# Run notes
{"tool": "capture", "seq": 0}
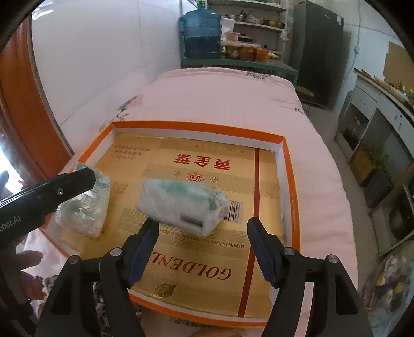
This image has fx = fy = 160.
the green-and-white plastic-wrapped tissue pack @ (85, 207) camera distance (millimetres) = 135
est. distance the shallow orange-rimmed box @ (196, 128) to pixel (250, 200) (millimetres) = 130
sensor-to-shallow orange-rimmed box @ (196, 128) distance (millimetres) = 231
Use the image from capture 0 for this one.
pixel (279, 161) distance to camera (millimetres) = 207
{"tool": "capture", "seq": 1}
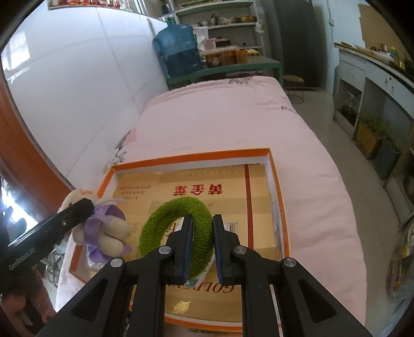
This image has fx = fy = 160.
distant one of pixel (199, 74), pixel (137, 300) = pixel (199, 74)
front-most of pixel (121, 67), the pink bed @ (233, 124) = pink bed @ (233, 124)
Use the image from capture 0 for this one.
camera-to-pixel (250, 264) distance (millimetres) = 132
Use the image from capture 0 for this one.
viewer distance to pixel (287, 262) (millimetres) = 66
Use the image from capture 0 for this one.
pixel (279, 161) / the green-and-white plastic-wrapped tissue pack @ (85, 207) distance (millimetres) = 250
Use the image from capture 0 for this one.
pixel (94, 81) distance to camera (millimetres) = 279
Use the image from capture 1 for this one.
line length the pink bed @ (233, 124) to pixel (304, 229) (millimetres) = 267
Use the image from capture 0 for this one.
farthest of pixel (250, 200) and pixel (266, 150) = pixel (266, 150)
